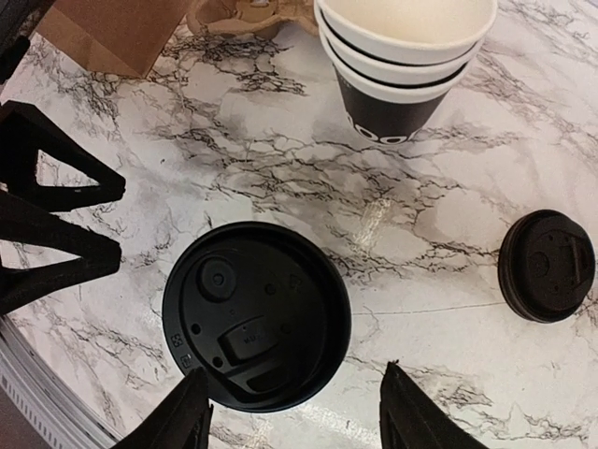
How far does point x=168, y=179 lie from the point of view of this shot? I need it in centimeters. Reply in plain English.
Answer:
The estimated depth of point x=168, y=179 from the camera is 27.8 centimeters.
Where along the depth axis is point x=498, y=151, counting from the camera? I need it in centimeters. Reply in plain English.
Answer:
The camera sees point x=498, y=151 at a depth of 22.8 centimeters.
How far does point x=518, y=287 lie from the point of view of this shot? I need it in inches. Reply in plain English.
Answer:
The distance from the camera to point x=518, y=287 is 7.6 inches.
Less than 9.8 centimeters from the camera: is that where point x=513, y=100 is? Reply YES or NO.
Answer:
NO.
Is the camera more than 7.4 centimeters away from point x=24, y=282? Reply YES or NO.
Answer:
YES.
